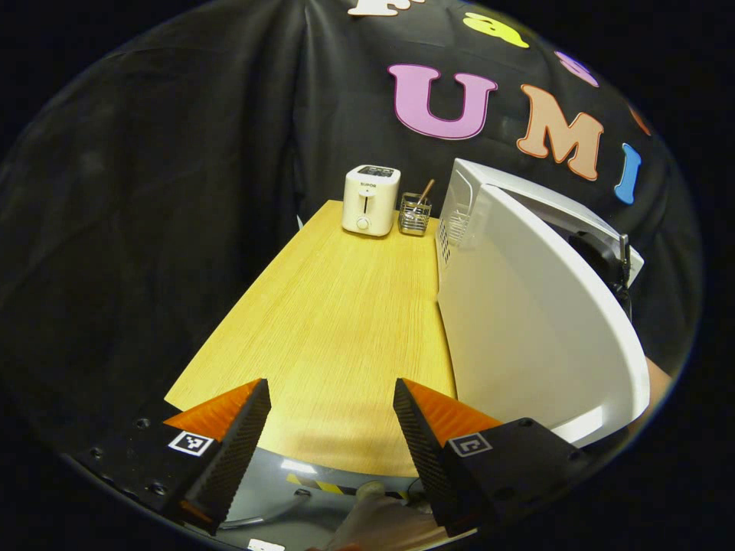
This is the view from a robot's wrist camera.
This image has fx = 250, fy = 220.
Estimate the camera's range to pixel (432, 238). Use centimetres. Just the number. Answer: 68.3
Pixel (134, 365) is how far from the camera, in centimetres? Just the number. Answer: 26.6
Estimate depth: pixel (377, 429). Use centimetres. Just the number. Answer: 24.1
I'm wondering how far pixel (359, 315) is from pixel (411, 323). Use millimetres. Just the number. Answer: 89
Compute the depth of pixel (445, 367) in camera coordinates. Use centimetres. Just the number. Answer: 33.2
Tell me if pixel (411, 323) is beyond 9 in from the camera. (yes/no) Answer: yes
